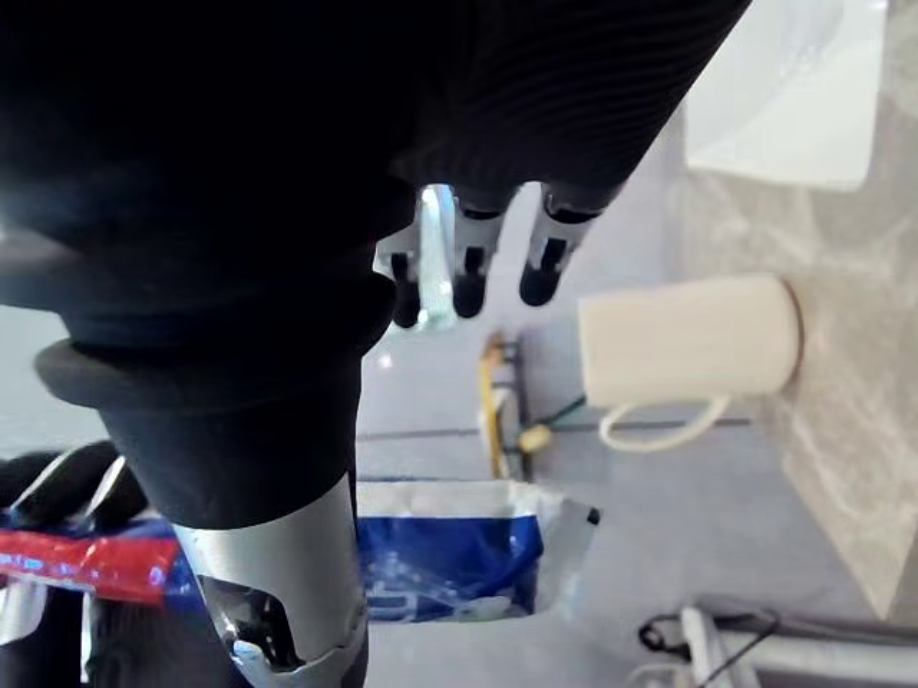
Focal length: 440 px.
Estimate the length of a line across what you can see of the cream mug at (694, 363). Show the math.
Physical size ~ 10.7 cm
Edge pixels: (683, 283), (704, 430)
Apparent size = sqrt((704 - 683)**2 + (430 - 283)**2) = 148 px
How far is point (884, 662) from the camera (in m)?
0.674
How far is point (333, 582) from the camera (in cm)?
9.3
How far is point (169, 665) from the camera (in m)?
0.147
